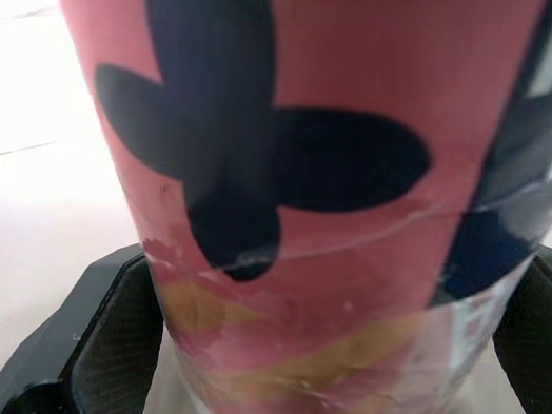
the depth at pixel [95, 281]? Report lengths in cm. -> 7.0 centimeters.
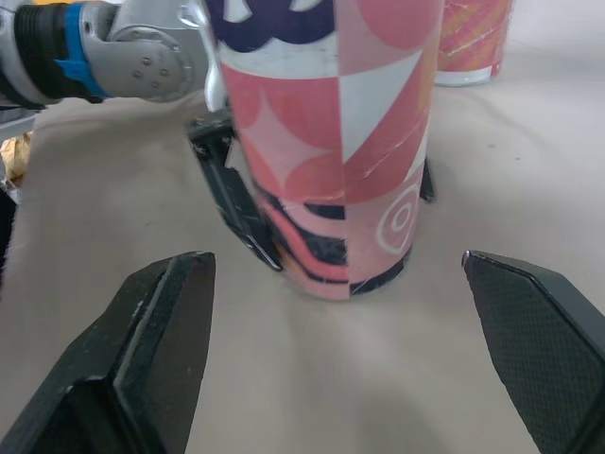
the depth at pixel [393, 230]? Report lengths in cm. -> 13.1 centimeters.
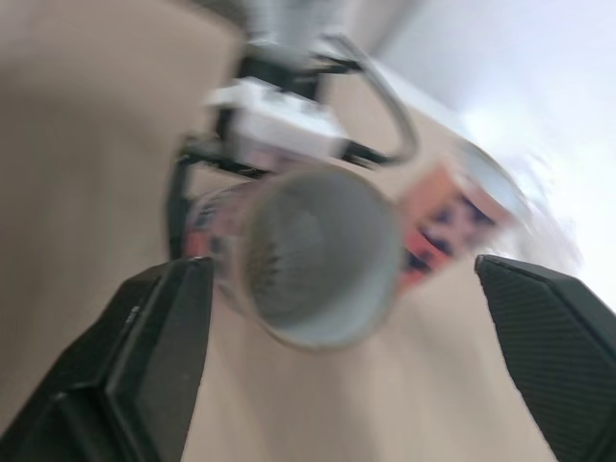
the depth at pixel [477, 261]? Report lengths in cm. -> 10.1 centimeters.
